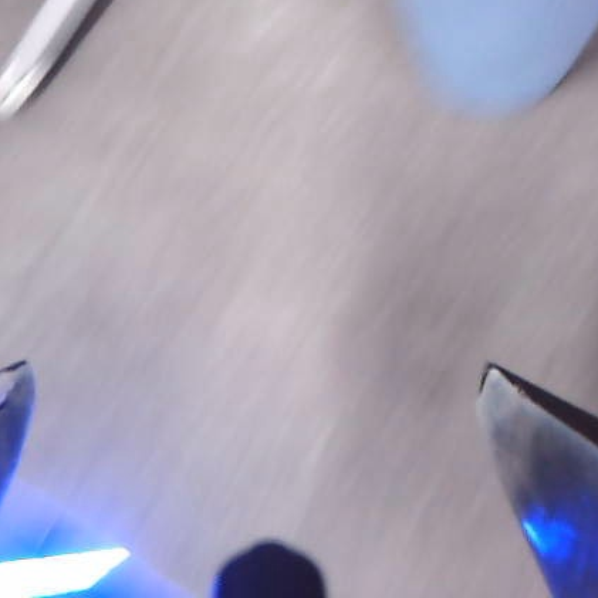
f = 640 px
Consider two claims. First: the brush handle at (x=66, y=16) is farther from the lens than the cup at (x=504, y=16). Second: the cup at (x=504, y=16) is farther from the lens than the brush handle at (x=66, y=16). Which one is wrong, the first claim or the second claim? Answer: The second claim.
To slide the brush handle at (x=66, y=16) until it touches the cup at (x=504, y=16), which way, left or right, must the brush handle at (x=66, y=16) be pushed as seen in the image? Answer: Right.
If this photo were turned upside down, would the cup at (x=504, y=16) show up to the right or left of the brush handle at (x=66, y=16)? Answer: Left.
